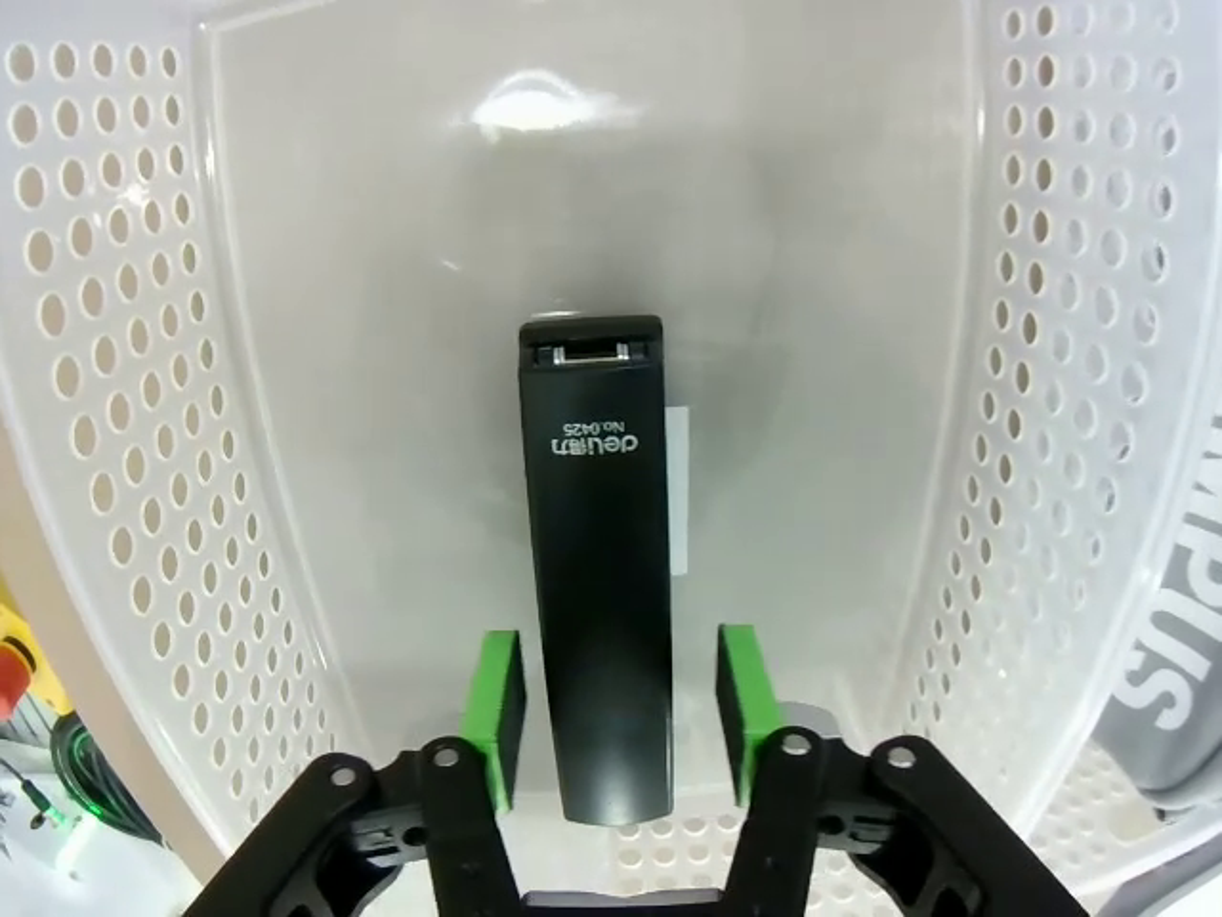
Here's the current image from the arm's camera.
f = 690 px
The real-world width of the black stapler is close to 0.026 m.
From the viewpoint of this photo, the black stapler is 0.134 m away.
